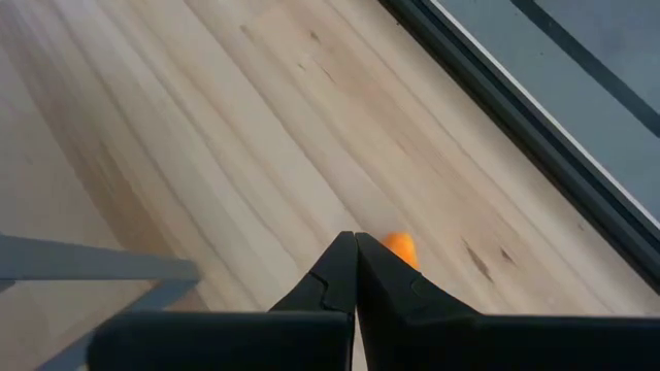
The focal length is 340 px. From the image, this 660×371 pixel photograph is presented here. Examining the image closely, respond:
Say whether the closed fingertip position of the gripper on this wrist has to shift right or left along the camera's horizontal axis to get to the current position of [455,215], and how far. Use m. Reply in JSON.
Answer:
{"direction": "right", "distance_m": 0.081}

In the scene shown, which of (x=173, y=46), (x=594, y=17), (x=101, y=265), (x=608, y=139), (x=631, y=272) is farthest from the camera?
(x=594, y=17)

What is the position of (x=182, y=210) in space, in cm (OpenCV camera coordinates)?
(-10.5, 1.7, 24.0)

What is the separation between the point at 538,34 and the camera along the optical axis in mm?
1242

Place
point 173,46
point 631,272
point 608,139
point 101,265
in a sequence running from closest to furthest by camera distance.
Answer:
point 101,265 → point 631,272 → point 173,46 → point 608,139

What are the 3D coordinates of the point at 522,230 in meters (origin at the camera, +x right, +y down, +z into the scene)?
(0.138, 0.030, 0.236)

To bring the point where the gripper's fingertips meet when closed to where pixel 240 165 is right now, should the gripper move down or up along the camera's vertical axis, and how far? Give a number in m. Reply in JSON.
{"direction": "up", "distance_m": 0.035}

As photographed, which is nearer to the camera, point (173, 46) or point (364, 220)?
point (364, 220)

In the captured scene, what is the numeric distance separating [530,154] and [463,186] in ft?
0.188

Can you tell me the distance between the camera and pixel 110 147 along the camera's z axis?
252 mm

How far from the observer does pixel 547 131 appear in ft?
0.794

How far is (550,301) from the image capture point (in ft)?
0.736

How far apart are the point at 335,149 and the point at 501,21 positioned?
1.343m

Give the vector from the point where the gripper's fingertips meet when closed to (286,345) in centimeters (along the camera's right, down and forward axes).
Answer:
(-1.5, -0.2, -7.5)

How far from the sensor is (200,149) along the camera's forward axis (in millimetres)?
251

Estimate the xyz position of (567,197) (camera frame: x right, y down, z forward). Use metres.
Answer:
(0.174, 0.007, 0.241)

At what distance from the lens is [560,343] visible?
3.4 centimetres

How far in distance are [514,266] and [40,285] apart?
32.7 cm

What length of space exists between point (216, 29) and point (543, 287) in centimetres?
31.6

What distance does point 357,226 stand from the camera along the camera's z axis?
23.7 cm

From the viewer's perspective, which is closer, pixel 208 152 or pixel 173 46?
pixel 208 152

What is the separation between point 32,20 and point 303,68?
0.764 ft

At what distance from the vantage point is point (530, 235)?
0.235 metres

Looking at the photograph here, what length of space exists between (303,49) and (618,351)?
0.901ft

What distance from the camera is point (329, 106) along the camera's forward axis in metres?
0.259

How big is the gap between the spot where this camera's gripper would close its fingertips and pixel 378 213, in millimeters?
133
